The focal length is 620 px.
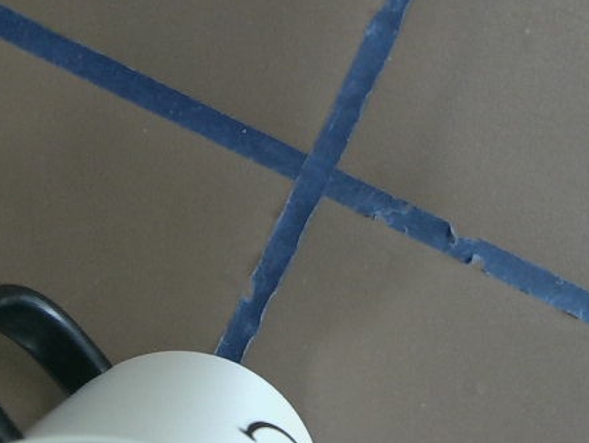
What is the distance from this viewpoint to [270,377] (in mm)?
202

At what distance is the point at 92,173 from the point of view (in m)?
0.199

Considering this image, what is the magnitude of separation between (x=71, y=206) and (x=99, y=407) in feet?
0.315

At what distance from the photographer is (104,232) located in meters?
0.200

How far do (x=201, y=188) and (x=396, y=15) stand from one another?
0.085 meters

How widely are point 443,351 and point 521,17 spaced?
11.2cm

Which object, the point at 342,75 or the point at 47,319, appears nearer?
the point at 47,319

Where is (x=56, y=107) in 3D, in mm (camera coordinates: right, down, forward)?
(-77, -37, 199)

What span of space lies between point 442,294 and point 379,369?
0.105 feet

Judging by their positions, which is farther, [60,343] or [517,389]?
[517,389]

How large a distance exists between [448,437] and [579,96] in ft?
0.394

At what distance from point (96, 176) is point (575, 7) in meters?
0.165

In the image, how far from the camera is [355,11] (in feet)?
0.664

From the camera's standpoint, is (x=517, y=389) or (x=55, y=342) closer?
(x=55, y=342)

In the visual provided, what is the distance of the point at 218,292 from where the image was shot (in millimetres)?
201

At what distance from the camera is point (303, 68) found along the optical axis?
0.662 feet

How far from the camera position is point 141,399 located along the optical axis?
12.4cm

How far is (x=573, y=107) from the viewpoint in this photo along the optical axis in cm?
20.5

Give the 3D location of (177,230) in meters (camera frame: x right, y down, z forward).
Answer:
(-0.038, 0.003, 0.201)

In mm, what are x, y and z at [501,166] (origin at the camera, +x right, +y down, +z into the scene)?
(68, -18, 204)

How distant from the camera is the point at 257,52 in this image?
0.660 ft
